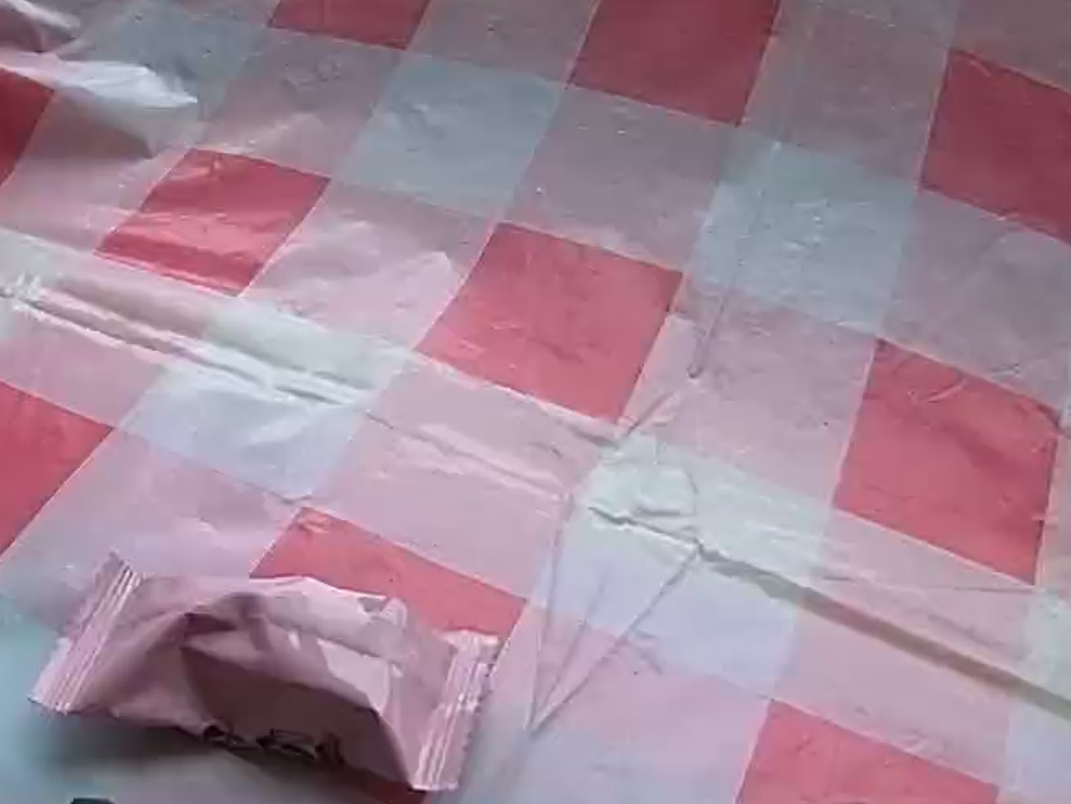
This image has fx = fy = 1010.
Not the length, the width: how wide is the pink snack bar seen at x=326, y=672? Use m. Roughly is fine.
~0.03 meters
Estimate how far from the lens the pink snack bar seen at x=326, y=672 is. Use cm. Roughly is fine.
~18 centimeters
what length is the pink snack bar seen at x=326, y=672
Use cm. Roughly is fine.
~8 centimeters
